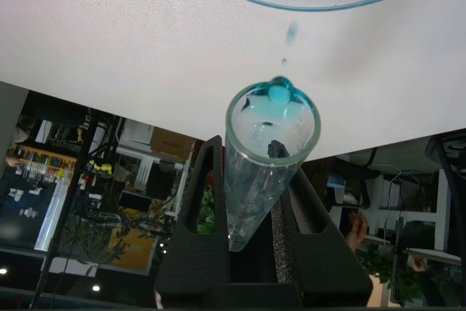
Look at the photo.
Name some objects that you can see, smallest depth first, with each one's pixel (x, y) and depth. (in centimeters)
- cardboard box: [178, 146], 251.7 cm
- green potted plant: [92, 242], 285.2 cm

